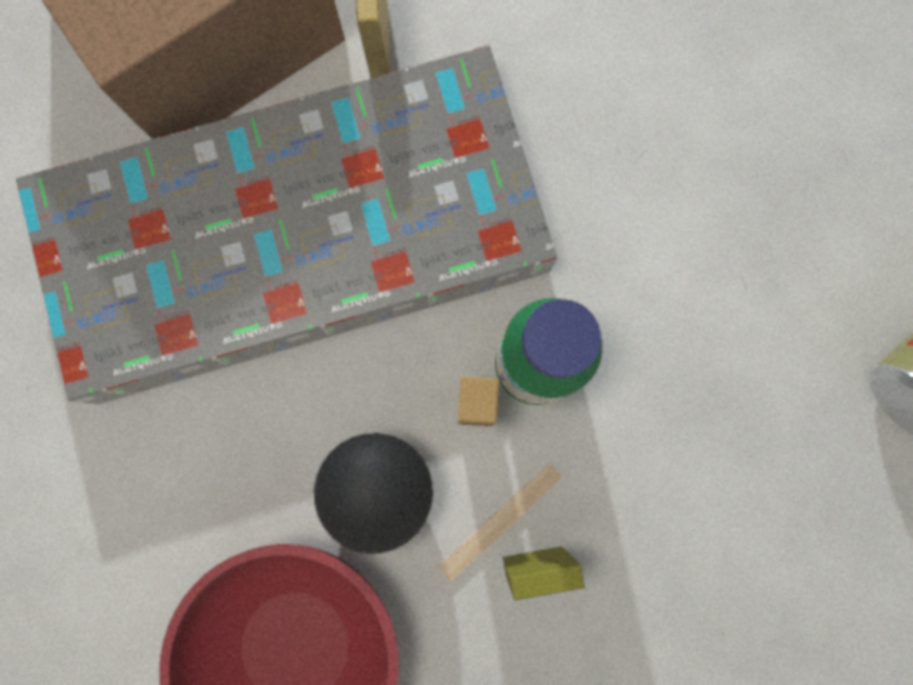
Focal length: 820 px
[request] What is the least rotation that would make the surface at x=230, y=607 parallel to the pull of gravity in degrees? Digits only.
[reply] 50
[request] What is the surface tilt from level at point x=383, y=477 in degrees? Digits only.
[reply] 22
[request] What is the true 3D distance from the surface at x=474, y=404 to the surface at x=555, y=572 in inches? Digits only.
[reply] 3
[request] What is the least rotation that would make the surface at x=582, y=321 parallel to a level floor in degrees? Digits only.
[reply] 0
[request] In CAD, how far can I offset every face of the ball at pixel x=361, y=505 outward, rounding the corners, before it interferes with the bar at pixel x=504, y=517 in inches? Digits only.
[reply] 1
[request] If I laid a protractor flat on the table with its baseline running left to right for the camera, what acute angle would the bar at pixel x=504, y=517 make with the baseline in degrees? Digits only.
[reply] 42
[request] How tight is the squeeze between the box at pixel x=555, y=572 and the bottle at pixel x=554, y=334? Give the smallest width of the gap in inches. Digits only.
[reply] 3
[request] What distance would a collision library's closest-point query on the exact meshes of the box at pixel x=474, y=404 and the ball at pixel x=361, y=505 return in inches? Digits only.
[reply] 1
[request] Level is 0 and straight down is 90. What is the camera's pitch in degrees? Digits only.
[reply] 83
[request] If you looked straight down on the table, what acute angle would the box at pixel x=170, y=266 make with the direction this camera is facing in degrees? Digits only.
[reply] 74
